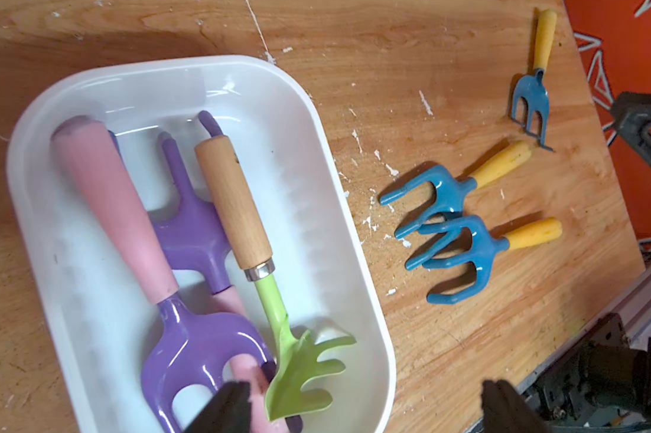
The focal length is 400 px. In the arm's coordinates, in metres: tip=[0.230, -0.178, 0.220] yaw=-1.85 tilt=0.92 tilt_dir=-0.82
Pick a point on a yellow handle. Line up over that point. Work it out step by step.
Yellow handle: at (514, 154)
Where the gripper would land: (194, 339)
Gap right in the image ≈ 0.331 m
Gap up in the image ≈ 0.169 m
Image right, in the arm's axes = (cos(yaw), sin(yaw)) = (cos(-1.85), sin(-1.85)) = (-0.276, -0.961)
Image up, in the arm's axes = (-sin(yaw), cos(yaw)) = (0.961, -0.276)
Move = gap right × image right + gap up × image up = 0.331 × (-0.276, -0.961) + 0.169 × (0.961, -0.276) = (0.071, -0.365) m
Target = tip + move = (0.230, -0.178) + (0.071, -0.365) = (0.301, -0.543) m
Length of the move = √(0.071² + (-0.365)²) = 0.372 m
Lined up before moving (within 0.02 m)? 0.372 ≥ 0.02, so no
